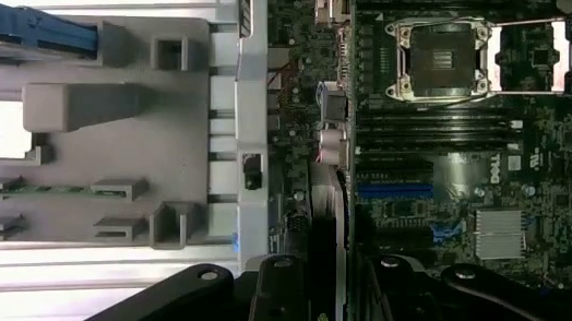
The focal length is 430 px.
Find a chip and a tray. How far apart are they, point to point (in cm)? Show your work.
Chip: pixel (3, 127), depth ≈ 37.0 cm
Tray: pixel (180, 116), depth ≈ 39.1 cm
Offset across the image ≈ 14.9 cm
Depth offset = 39.1 - 37.0 = 2.1 cm
Straight-line distance = √(offset across the image² + depth offset²) = √(14.9² + 2.1²) = 15.0 cm
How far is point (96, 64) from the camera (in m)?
0.351
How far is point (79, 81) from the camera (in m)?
0.385
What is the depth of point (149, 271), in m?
0.399
